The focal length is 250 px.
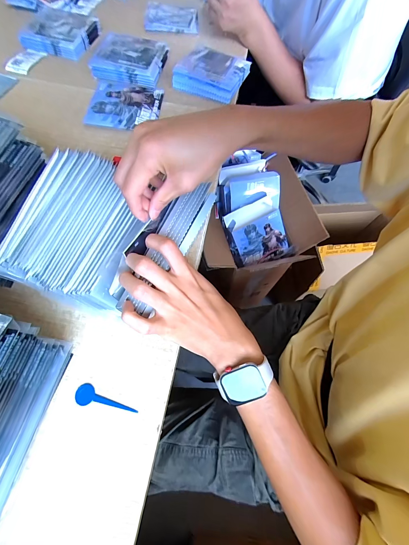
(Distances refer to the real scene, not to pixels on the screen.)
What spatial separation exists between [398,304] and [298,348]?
201 mm

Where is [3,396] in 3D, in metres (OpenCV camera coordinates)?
(-0.182, 0.112, 0.222)

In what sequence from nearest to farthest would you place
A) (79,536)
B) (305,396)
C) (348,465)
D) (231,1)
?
(79,536) < (348,465) < (305,396) < (231,1)

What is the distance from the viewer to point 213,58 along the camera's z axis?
0.55 m

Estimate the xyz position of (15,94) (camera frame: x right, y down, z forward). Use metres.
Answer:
(-0.378, -0.355, 0.491)

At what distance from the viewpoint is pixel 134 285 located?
0.753 feet

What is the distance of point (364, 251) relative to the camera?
767 mm

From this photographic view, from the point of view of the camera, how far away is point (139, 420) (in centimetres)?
27.7

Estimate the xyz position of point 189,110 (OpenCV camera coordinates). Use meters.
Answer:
(-0.032, -0.341, 0.516)

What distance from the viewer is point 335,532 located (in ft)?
0.72

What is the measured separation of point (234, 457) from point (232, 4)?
88.8 cm

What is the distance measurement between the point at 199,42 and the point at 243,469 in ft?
3.13

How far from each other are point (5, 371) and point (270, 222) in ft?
1.97

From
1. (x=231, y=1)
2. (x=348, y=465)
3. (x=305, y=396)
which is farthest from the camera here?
(x=231, y=1)

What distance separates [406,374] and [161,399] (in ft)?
0.81

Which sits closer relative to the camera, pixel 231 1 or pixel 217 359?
pixel 217 359

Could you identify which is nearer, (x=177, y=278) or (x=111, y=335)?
(x=177, y=278)

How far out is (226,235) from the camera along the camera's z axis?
0.71m

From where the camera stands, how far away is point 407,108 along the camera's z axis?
0.27m

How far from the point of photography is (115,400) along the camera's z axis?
0.28 metres

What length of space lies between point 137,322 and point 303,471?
215 mm

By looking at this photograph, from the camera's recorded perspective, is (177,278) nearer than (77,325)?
Yes

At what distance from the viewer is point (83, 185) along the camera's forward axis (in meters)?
0.33
